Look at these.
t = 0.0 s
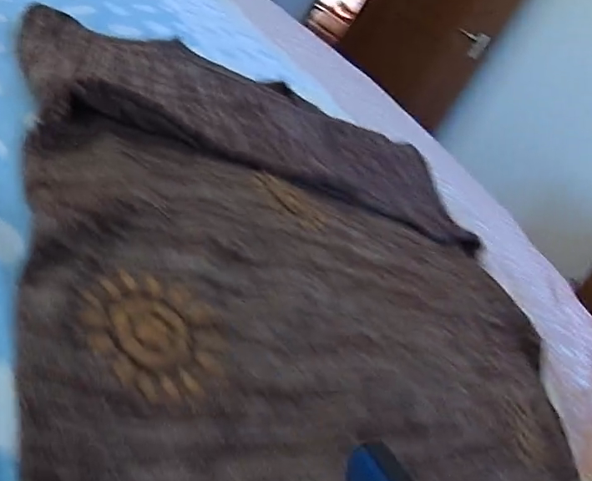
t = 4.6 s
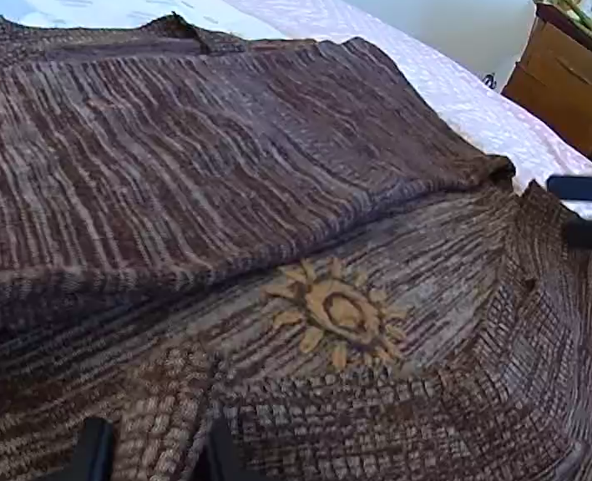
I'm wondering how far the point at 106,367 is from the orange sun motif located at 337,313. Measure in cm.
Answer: 7.8 cm.
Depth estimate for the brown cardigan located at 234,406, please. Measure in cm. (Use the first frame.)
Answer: 17.1 cm.
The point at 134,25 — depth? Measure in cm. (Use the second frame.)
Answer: 32.7 cm.
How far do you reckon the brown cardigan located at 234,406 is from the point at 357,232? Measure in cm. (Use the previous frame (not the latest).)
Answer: 19.4 cm.
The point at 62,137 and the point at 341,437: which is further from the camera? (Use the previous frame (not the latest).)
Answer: The point at 62,137.
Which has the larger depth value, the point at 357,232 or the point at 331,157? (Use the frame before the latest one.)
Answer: The point at 331,157.
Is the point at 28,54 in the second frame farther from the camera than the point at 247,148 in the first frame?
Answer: No.
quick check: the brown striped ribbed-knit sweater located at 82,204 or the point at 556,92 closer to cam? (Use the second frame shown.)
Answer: The brown striped ribbed-knit sweater located at 82,204.
